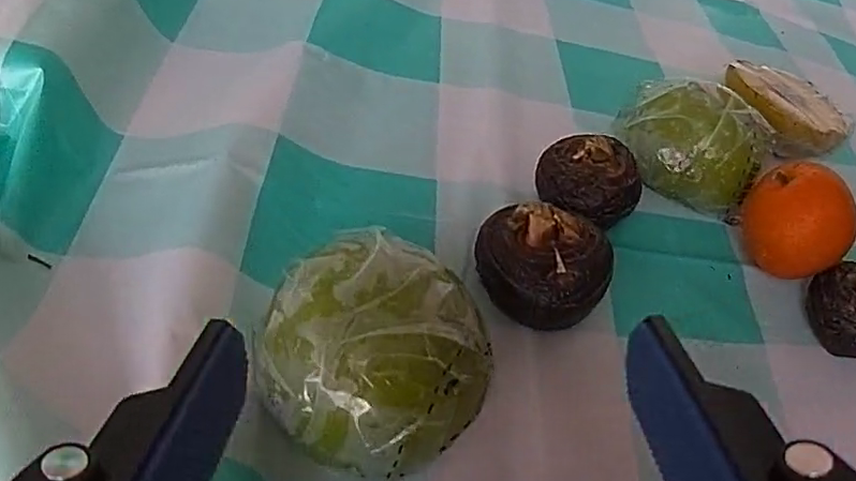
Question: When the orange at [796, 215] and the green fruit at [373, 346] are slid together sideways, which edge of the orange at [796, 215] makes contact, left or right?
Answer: left

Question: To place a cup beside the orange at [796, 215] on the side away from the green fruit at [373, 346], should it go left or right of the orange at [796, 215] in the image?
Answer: right

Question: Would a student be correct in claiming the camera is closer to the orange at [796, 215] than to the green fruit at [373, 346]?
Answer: no

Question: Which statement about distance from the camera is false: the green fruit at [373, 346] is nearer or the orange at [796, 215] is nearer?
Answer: the orange is nearer

